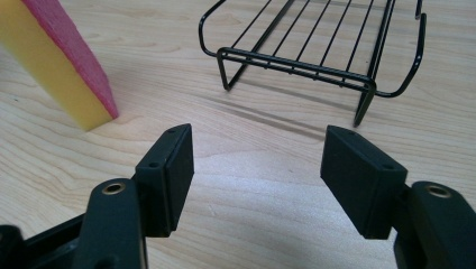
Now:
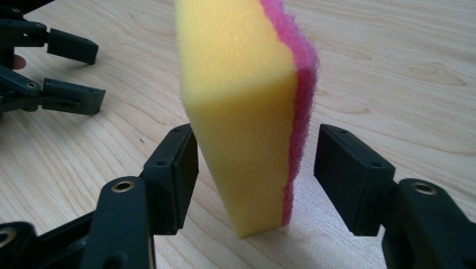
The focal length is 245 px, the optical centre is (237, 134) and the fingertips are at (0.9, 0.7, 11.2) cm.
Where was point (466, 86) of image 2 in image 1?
[241, 24]
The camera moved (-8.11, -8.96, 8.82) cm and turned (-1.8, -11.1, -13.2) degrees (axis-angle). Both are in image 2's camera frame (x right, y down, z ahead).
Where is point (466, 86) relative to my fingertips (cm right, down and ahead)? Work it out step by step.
Match in image 1: (241, 24)
Lens distortion: small
With the camera's turn undone = (241, 24) rotated by (1.8, 11.1, 13.2) degrees = (317, 20)
Disparity in x = 317 - 466 = -149 px
Pixels from centre = 317 - 237 = 80 px
Depth = (focal length * move right - pixels from centre * move ahead) / disparity = (245 * (-8.11) - 80 * 8.82) / (-149) = (-1986.95 - 705.6) / (-149) = -2692.55 / (-149) = 18.1 cm
Right of the camera: about 17.1 cm
Down from the camera: about -3.5 cm
From the fingertips = (right, down, depth) - fingertips = (17.1, -3.5, 18.1) - (0.9, 0.7, 11.2) = (16.2, -4.2, 6.9) cm
Between the fingers? no
